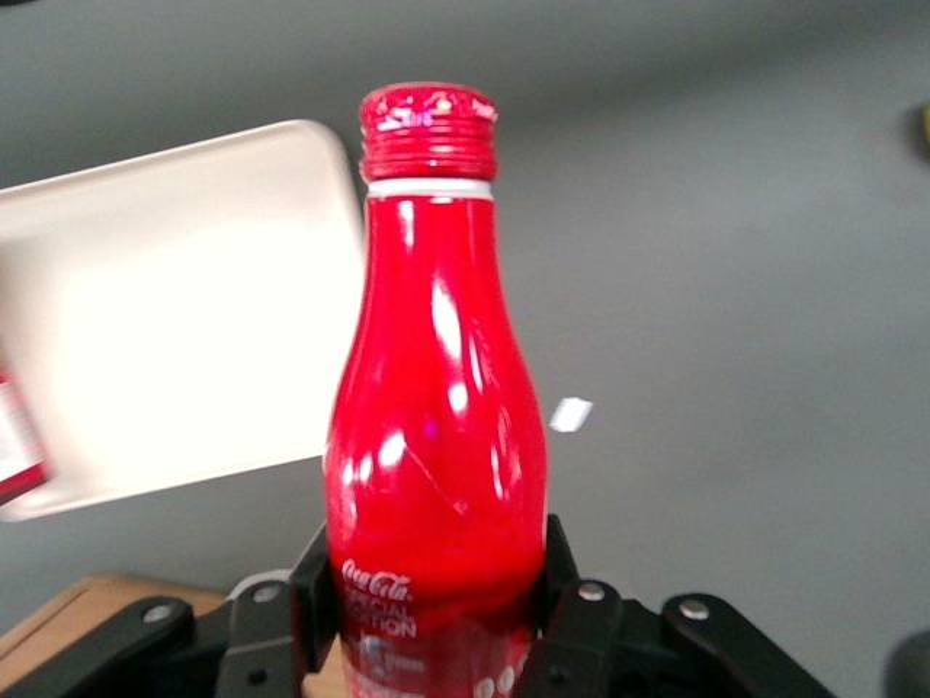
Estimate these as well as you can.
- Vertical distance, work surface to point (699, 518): 0 millimetres
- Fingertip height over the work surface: 317 millimetres
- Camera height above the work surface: 463 millimetres
